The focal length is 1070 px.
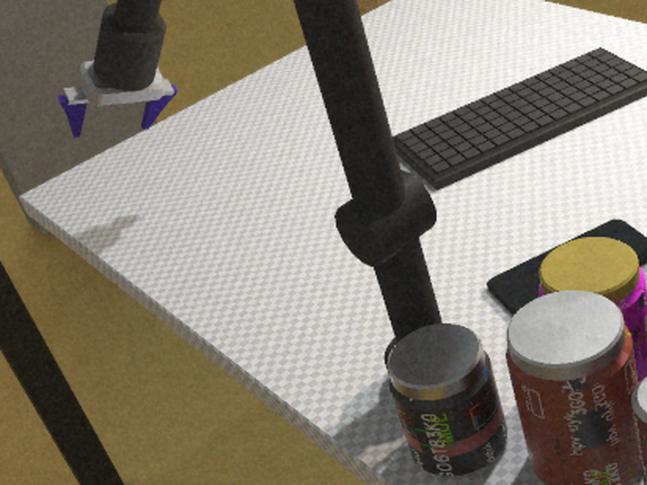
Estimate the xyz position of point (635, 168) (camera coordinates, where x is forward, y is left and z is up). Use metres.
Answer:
(1.085, -0.323, 0.077)

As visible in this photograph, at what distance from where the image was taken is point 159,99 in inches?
47.21

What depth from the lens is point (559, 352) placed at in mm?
699

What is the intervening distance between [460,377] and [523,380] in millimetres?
58

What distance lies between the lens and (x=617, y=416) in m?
0.715

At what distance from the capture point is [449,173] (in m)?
1.151

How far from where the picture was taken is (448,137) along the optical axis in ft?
3.971

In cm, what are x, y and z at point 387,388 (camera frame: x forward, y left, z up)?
(91.6, -5.4, -12.5)

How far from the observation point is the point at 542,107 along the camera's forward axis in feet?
3.976

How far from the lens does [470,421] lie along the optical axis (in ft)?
2.547

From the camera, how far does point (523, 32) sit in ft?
4.684

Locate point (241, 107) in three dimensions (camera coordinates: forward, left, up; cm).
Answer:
(146.4, 10.9, 18.1)

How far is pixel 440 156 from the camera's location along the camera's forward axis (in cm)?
118.5
